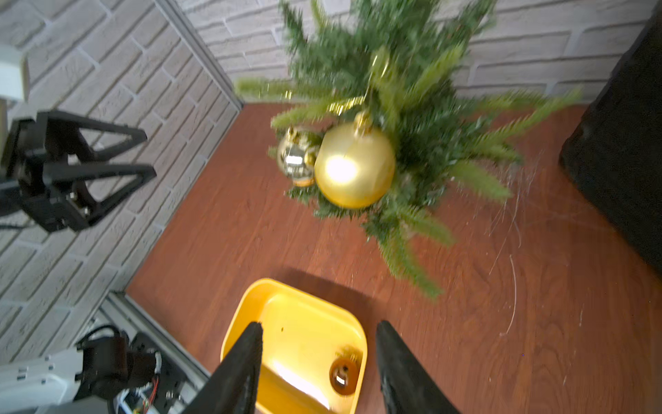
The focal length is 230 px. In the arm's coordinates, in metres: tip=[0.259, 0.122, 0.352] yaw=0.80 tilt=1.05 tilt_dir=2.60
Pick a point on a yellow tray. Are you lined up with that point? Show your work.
Yellow tray: at (313, 332)
Spot straight below the gripper: (399, 350)
Gap right in the image ≈ -0.147 m
Gap up in the image ≈ 0.025 m
Image right, in the arm's axes = (cos(yaw), sin(yaw)) = (cos(0.80), sin(0.80)) = (0.697, 0.717)
Image up, in the arm's axes = (-sin(yaw), cos(yaw)) = (-0.717, 0.697)
Move = gap right × image right + gap up × image up = -0.147 × (0.697, 0.717) + 0.025 × (-0.717, 0.697) = (-0.120, -0.088) m
New position = tip + move = (0.259, 0.122) + (-0.120, -0.088) = (0.139, 0.034) m
Length of the move = √((-0.120)² + (-0.088)²) = 0.149 m
Lined up (within 0.02 m)? 0.149 ≥ 0.02, so no
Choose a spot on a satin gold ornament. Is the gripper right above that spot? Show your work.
Satin gold ornament: at (355, 164)
Spot straight below the gripper: (399, 350)
Gap right in the image ≈ 0.015 m, ignoring height (the point only appears left of the landing spot because of the viewpoint)
Gap up in the image ≈ 0.099 m
Image right, in the arm's axes = (cos(yaw), sin(yaw)) = (cos(0.80), sin(0.80)) = (0.697, 0.717)
Image up, in the arm's axes = (-sin(yaw), cos(yaw)) = (-0.717, 0.697)
Move = gap right × image right + gap up × image up = 0.015 × (0.697, 0.717) + 0.099 × (-0.717, 0.697) = (-0.061, 0.080) m
New position = tip + move = (0.259, 0.122) + (-0.061, 0.080) = (0.198, 0.202) m
Length of the move = √((-0.061)² + 0.080²) = 0.101 m
Lined up (within 0.02 m)? 0.101 ≥ 0.02, so no
